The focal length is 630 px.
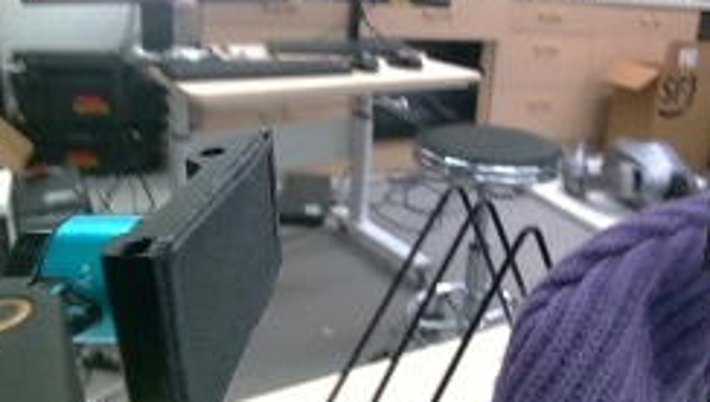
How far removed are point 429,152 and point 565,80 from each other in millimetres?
2036

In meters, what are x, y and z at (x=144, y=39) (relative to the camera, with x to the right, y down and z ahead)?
(-0.530, -0.413, 1.647)

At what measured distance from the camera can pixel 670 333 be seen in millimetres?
157

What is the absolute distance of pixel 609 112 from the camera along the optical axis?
3065 millimetres

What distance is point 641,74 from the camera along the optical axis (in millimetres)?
2789

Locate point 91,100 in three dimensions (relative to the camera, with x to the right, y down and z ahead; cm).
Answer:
(-101.7, -39.9, 257.8)

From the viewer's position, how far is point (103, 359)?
156.2cm

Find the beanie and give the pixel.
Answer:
(632, 362)

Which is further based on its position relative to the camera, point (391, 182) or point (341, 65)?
point (391, 182)

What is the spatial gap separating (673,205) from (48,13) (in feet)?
9.834

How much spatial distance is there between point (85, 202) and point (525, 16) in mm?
2073

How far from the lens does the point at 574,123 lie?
10.237ft

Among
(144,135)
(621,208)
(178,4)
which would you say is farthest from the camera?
(144,135)

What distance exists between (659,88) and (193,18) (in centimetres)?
200.7

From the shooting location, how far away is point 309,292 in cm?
186.7

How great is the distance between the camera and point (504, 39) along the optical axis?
281.1cm

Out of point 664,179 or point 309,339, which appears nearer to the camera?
point 309,339

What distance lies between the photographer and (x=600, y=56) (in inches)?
119.75
